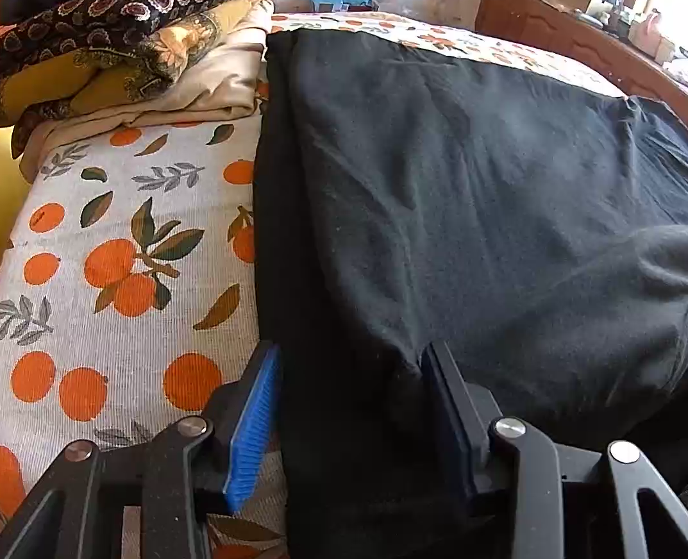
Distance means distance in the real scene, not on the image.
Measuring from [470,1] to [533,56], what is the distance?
196.6cm

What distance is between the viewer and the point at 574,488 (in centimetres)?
6.3

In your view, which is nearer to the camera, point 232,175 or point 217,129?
point 232,175

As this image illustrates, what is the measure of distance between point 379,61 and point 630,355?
23.7cm

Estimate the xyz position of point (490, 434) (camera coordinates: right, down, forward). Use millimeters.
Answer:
(30, 33, 75)

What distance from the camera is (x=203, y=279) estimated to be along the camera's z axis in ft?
0.488

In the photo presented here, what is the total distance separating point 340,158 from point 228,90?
0.341 ft

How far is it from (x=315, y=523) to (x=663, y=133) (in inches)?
18.21

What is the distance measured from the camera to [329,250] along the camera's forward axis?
13.4 centimetres

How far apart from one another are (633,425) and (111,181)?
262 millimetres

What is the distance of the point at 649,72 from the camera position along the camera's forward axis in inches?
40.30

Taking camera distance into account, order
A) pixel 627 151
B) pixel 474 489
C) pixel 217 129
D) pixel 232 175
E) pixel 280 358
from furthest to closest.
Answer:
1. pixel 627 151
2. pixel 217 129
3. pixel 232 175
4. pixel 280 358
5. pixel 474 489

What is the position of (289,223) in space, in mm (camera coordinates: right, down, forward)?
(-22, -22, 157)

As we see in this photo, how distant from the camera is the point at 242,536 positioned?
9.6 cm

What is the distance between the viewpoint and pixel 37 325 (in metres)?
0.121

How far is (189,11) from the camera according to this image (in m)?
0.178

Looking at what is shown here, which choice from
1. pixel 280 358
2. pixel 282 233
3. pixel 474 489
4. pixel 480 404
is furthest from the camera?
pixel 282 233

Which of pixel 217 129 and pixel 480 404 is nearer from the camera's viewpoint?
pixel 480 404

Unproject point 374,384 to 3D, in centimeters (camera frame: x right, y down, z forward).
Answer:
(0.9, 3.1, 11.5)

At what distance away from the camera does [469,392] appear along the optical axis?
91 mm

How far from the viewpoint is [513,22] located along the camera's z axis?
5.483 ft

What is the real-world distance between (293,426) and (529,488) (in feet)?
0.240

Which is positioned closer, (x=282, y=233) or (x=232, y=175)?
(x=282, y=233)
